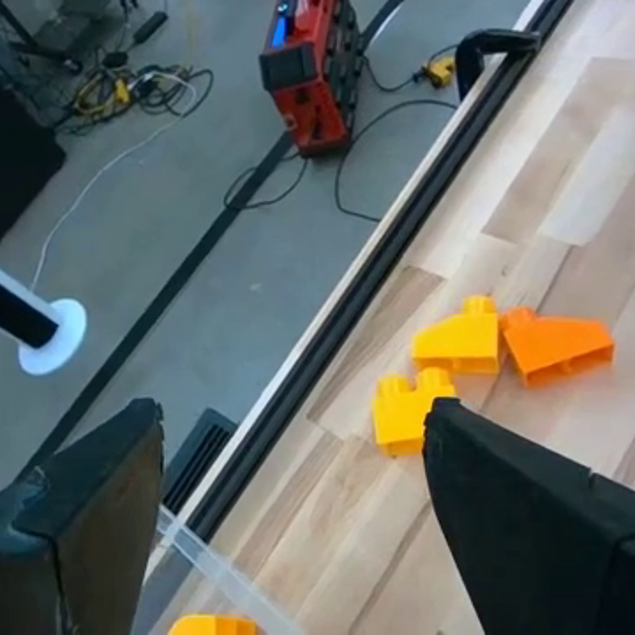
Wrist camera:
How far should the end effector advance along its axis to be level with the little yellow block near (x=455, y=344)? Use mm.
315 millimeters
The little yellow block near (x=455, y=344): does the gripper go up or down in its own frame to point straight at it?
Down
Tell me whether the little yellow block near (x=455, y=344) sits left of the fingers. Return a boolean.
False
